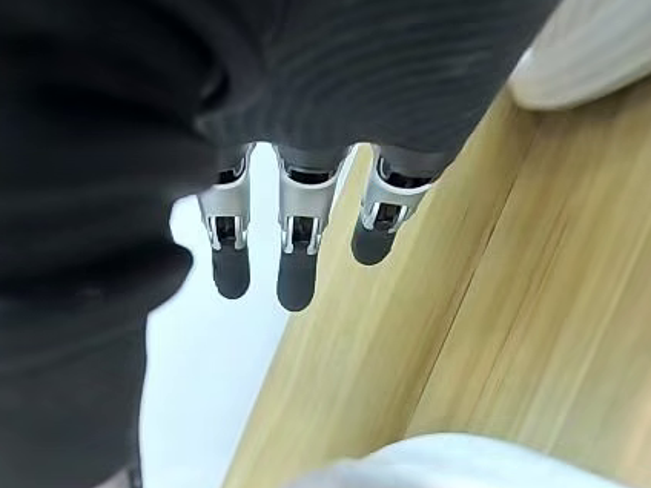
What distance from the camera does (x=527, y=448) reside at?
0.449 feet

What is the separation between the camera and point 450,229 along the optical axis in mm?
245

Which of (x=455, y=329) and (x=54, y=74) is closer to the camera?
(x=54, y=74)

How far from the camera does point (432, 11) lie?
0.056 m

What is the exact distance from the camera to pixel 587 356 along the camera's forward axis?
132 millimetres

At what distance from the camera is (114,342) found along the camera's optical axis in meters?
0.050

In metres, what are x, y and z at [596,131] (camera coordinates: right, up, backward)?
(0.092, 0.038, -0.181)

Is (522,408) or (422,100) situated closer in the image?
(422,100)

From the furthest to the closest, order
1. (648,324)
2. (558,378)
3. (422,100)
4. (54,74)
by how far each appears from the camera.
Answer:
(558,378), (648,324), (422,100), (54,74)

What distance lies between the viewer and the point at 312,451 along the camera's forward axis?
0.231 metres

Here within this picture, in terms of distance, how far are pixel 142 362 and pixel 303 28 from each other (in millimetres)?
45

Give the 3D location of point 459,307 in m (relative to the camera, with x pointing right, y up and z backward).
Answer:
(0.066, -0.032, -0.239)

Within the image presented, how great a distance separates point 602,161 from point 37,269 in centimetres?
17.3

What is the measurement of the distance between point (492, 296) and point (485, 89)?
0.148 meters

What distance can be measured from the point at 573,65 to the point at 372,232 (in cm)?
9.5

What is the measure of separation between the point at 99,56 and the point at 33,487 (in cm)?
4.7

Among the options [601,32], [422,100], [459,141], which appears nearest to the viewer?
[422,100]

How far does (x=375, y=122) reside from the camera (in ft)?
0.259

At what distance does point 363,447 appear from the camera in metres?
0.231

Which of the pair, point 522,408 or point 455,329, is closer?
point 522,408

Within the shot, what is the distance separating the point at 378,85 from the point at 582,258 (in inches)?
4.55

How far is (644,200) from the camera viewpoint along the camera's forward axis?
139mm

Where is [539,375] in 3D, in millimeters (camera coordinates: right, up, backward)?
(66, -41, -149)
